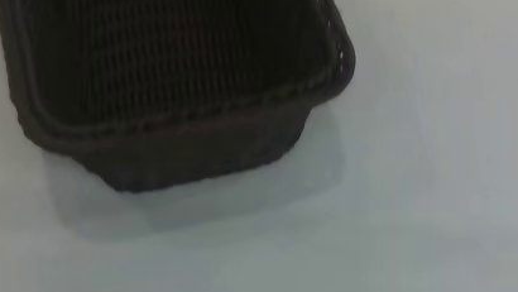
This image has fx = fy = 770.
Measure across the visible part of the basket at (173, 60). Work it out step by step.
Physical span: about 19.8 cm
Opposite edges: (6, 63), (354, 63)
Span in the image = 354 - 6 = 348 px
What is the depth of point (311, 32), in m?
0.471
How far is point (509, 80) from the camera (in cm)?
58.5
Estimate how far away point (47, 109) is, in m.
0.429
